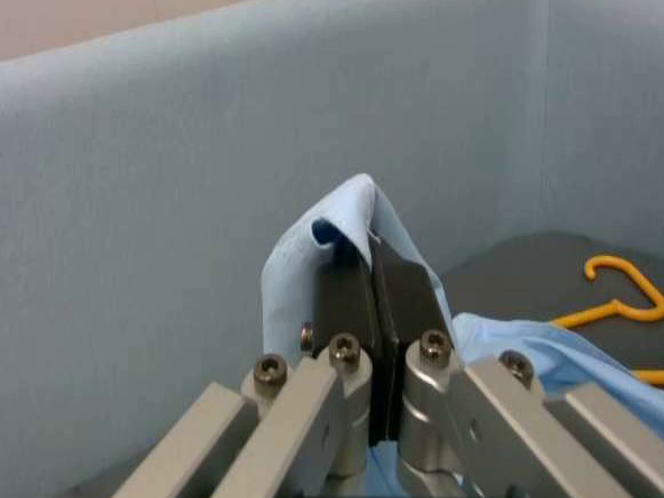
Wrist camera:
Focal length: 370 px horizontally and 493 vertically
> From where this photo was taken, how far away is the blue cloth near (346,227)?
I'd estimate 12.9cm.
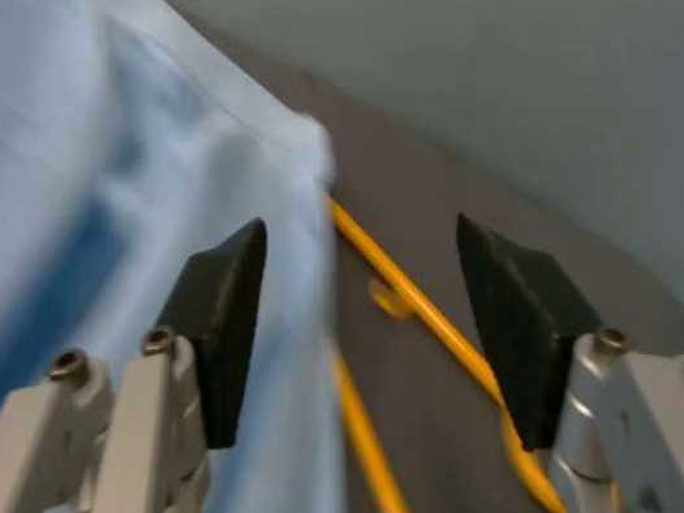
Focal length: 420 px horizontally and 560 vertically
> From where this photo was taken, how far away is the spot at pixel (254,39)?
I'd estimate 52.8cm.
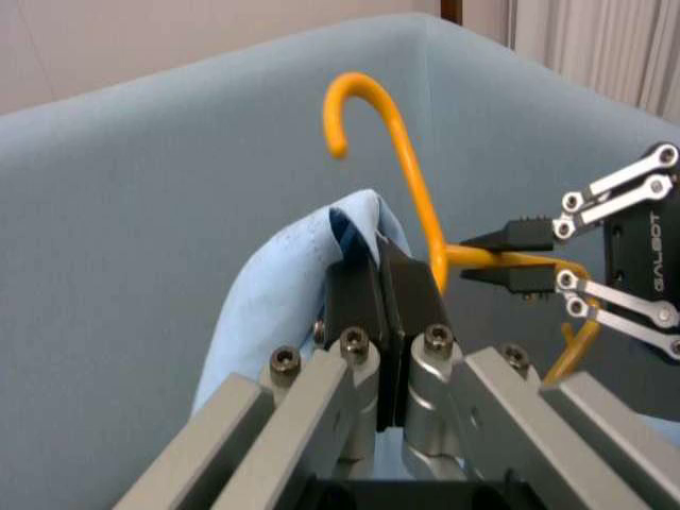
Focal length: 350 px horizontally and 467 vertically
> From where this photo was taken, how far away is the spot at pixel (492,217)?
I'd estimate 64.0cm.
